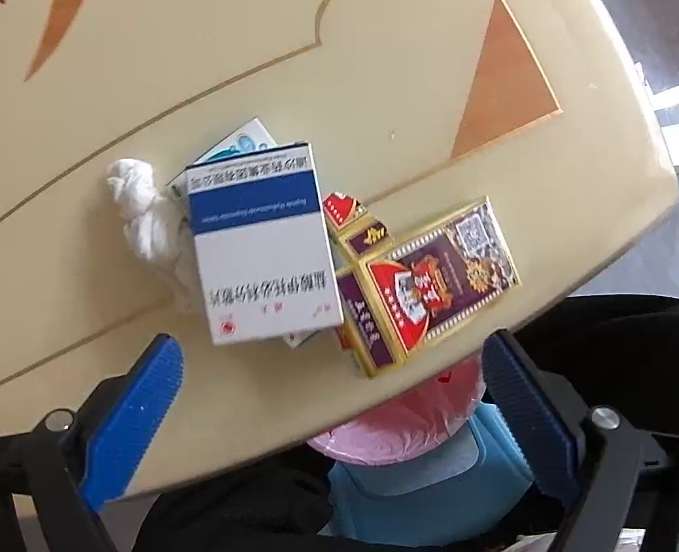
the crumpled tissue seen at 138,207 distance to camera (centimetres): 19.0
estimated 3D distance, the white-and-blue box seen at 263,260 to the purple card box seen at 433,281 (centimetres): 8.9
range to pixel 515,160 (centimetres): 23.7
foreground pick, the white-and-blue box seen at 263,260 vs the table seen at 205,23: white-and-blue box
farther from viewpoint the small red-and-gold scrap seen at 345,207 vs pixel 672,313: pixel 672,313
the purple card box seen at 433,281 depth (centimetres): 20.8
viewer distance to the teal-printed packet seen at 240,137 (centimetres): 19.6
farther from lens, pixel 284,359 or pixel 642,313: pixel 642,313
